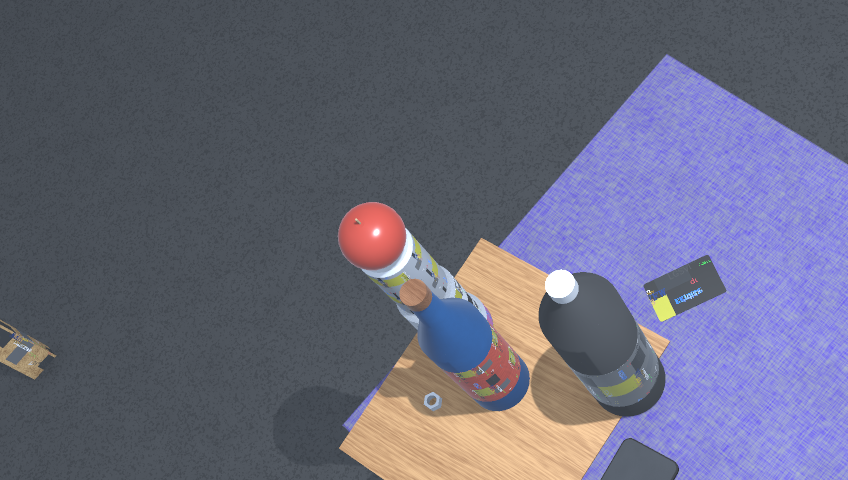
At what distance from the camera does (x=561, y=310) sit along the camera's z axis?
1.354m

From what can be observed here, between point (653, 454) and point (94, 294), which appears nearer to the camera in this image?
point (653, 454)

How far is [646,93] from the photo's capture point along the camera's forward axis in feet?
5.730

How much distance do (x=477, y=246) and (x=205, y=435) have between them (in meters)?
1.017

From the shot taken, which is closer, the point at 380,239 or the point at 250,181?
the point at 380,239

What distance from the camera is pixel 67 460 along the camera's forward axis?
8.689 ft

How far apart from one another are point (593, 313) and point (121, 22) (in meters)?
1.988

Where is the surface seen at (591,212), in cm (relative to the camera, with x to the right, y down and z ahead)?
(21.0, -3.4, 170.6)

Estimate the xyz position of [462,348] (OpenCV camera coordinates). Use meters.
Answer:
(0.042, 0.117, 1.471)

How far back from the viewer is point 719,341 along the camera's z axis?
5.191 feet

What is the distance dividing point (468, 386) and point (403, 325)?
0.955 m

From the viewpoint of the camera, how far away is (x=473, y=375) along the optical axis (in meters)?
1.525

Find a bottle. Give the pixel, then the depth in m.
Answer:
[601, 342], 1.378 m

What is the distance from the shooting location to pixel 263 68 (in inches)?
112.95

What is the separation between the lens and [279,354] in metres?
2.576

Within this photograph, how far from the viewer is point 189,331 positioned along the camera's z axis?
8.756 ft

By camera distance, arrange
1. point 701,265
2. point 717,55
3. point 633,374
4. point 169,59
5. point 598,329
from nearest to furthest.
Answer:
1. point 598,329
2. point 633,374
3. point 701,265
4. point 717,55
5. point 169,59

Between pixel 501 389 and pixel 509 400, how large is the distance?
0.039 meters
